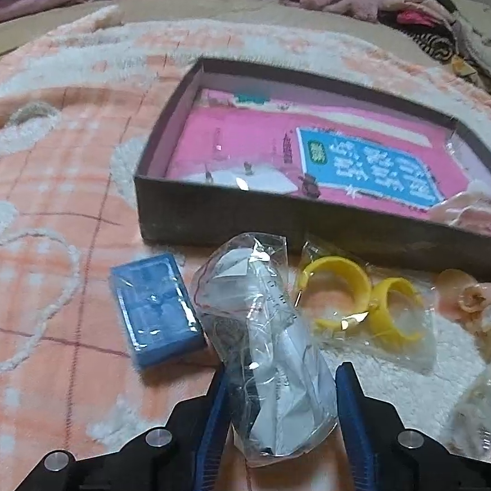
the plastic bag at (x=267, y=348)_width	3.1 cm
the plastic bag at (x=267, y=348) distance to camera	10.5 cm
